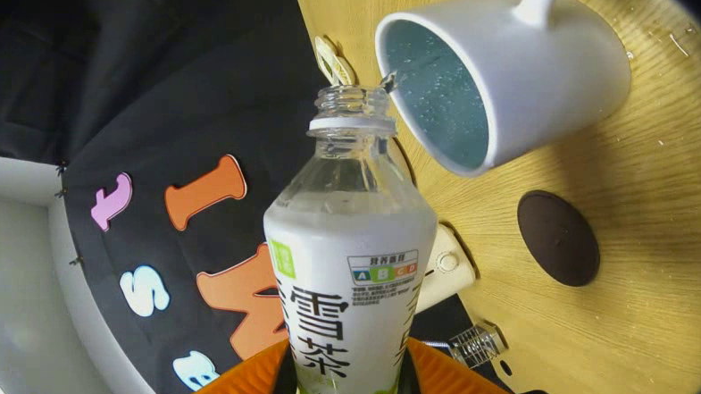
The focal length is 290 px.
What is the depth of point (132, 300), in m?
0.858
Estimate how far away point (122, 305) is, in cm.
86.9
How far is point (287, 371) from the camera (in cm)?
11.1
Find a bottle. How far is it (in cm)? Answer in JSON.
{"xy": [348, 305], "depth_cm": 8.4}
